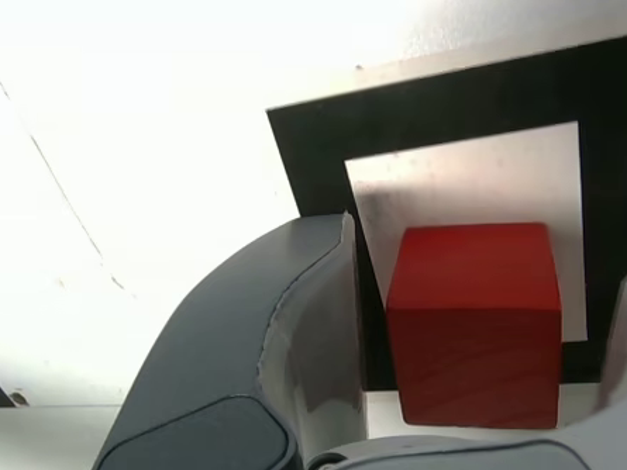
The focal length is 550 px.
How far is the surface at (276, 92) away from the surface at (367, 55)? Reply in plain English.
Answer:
About 0.026 m, straight-line.
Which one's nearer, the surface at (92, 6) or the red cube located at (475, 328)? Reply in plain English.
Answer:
It's the red cube located at (475, 328).
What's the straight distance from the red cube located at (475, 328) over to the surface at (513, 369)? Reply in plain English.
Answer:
Somewhere around 0.014 m.
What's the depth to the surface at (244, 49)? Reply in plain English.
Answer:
Roughly 0.148 m.
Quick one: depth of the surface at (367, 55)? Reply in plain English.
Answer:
I'd say 0.140 m.
